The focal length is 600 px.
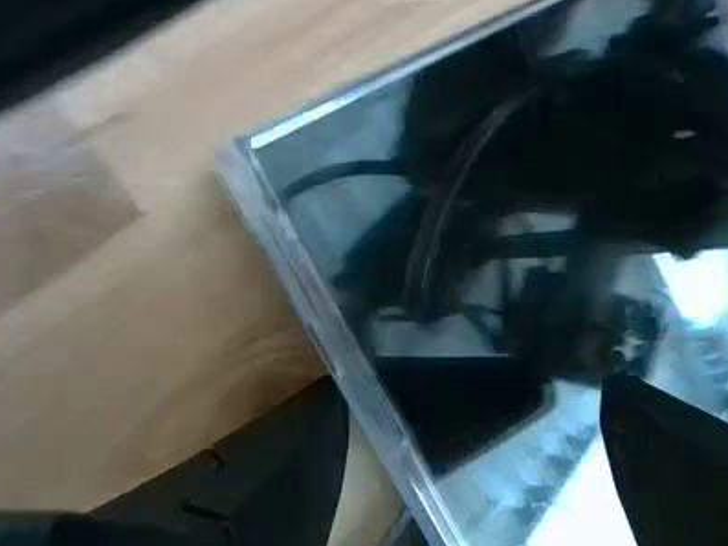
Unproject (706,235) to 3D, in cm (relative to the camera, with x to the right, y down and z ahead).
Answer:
(7.9, -0.9, 12.9)

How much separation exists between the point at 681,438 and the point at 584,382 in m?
0.04

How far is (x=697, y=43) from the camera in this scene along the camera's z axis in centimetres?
12.6

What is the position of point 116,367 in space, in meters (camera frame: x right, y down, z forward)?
(-0.035, 0.014, 0.088)

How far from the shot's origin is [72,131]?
8.4 centimetres

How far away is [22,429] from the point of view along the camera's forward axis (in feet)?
0.27

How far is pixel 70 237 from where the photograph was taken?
0.276 feet

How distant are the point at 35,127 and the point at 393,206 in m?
0.05

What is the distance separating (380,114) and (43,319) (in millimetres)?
58

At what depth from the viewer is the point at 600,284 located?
115 mm

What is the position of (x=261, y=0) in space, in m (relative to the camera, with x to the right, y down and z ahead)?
(-0.015, -0.041, 0.094)

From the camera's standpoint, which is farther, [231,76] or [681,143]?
[681,143]

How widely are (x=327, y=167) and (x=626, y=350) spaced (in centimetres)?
7.3

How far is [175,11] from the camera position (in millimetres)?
88

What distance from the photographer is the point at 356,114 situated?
0.10 meters

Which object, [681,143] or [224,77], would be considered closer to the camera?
[224,77]

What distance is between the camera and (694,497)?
7.1 cm

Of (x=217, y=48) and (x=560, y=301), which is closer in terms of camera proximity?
(x=217, y=48)

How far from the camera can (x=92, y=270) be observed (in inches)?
3.37

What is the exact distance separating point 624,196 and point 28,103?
0.10 metres
